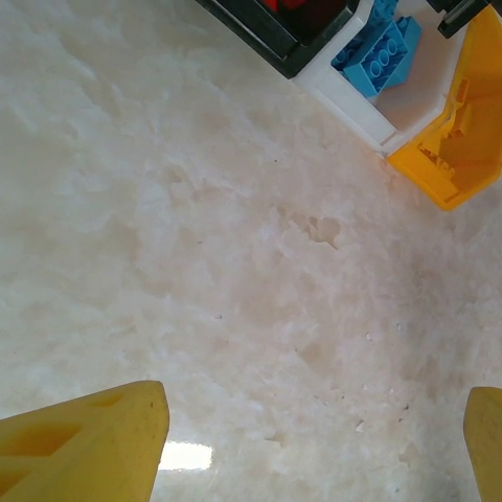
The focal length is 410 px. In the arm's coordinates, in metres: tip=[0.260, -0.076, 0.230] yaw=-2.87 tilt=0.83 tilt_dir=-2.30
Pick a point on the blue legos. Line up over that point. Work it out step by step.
Blue legos: pixel (379, 51)
Going straight down, the gripper lands at: (81, 296)
Gap right in the picture ≈ 0.215 m
Gap up in the picture ≈ 0.193 m
Picture right, in the arm's axes = (cos(yaw), sin(yaw)) = (cos(-2.87), sin(-2.87)) = (-0.963, -0.268)
Picture up, in the arm's axes = (-sin(yaw), cos(yaw)) = (0.268, -0.963)
Move = gap right * picture right + gap up * picture up = 0.215 * (-0.963, -0.268) + 0.193 * (0.268, -0.963) = (-0.155, -0.243) m
Target = tip + move = (0.260, -0.076) + (-0.155, -0.243) = (0.105, -0.319) m
Length of the move = sqrt((-0.155)^2 + (-0.243)^2) = 0.288 m
Lined up already (within 0.02 m)? 0.288 >= 0.02, so no
